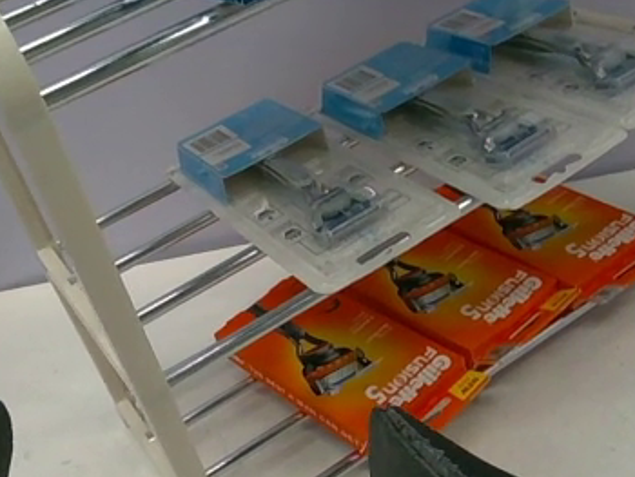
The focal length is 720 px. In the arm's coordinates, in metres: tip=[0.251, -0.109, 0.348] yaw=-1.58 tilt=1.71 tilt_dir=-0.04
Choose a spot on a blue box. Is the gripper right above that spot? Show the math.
Blue box: pixel (403, 71)
Going straight down, the gripper lands: below the picture
Gap right in the picture ≈ 0.107 m
Gap up in the picture ≈ 0.399 m
Picture right, in the arm's axes = (cos(yaw), sin(yaw)) = (cos(-1.58), sin(-1.58)) = (-0.009, -1.000)
Picture up, in the arm's axes = (-sin(yaw), cos(yaw)) = (1.000, -0.009)
Move = gap right × picture right + gap up × picture up = 0.107 × (-0.009, -1.000) + 0.399 × (1.000, -0.009) = (0.398, -0.111) m
Target = tip + move = (0.251, -0.109) + (0.398, -0.111) = (0.649, -0.220) m
Distance to move = √(0.398² + (-0.111)²) = 0.413 m
Lined up (within 0.02 m)? 0.413 ≥ 0.02, so no
